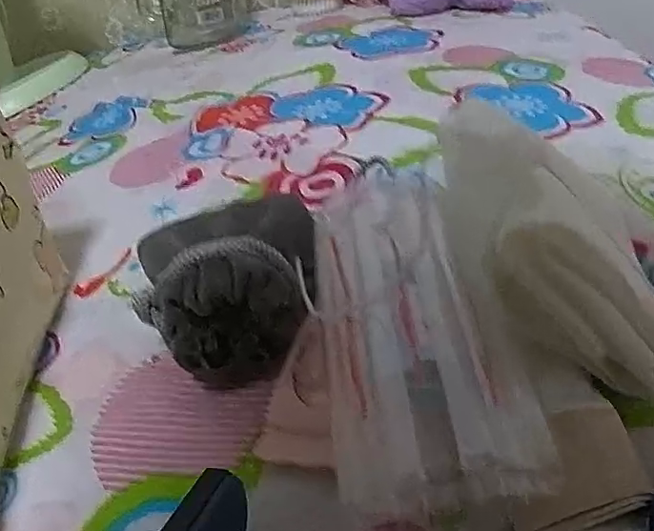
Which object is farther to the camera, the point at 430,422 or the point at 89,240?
the point at 89,240

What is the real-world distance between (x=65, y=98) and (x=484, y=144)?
0.476m

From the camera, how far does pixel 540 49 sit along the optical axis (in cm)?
38.5

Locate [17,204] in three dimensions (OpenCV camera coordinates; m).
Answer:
(-0.114, -0.024, 0.193)

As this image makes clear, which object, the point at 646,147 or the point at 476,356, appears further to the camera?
the point at 646,147

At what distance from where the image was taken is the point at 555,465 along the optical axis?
102 millimetres

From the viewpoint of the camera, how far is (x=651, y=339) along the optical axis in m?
0.125

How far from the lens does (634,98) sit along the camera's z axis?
0.298 metres

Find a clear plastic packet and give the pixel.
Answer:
[428,357]

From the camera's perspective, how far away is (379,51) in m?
0.419

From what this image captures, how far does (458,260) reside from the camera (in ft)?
0.420

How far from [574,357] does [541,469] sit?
35 millimetres

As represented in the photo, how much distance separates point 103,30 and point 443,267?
658 millimetres

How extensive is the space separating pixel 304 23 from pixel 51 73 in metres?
0.265

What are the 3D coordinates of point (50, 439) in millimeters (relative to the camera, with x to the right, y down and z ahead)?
(-89, 51, 164)

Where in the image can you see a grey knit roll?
(224, 301)

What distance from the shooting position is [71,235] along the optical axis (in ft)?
0.876

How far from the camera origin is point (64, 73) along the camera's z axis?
55.0cm

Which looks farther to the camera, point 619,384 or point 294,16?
point 294,16
